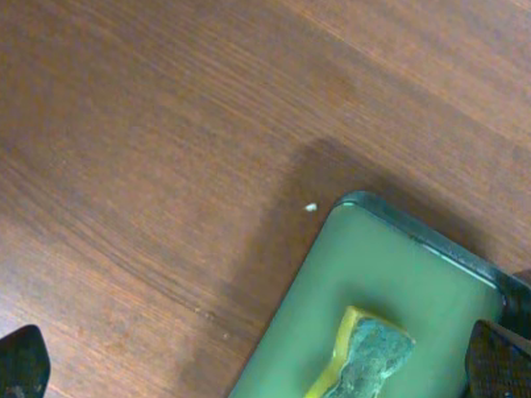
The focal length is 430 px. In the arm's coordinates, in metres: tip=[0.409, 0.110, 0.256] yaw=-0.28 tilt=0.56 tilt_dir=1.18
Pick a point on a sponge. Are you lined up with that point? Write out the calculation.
Sponge: at (372, 352)
Going straight down, the gripper lands at: (236, 269)
Error right in the image: about 0.108 m
Error up in the image: about -0.064 m
Image right, in the arm's axes = (cos(yaw), sin(yaw)) = (cos(-0.28), sin(-0.28)) = (0.961, -0.276)
Image up, in the arm's axes = (-sin(yaw), cos(yaw)) = (0.276, 0.961)
Move = error right * image right + error up * image up = 0.108 * (0.961, -0.276) + (-0.064) * (0.276, 0.961) = (0.086, -0.091) m
Target = tip + move = (0.409, 0.110) + (0.086, -0.091) = (0.495, 0.019) m
Distance to move = sqrt(0.086^2 + (-0.091)^2) = 0.125 m
Lined up (within 0.02 m)? 0.125 >= 0.02, so no
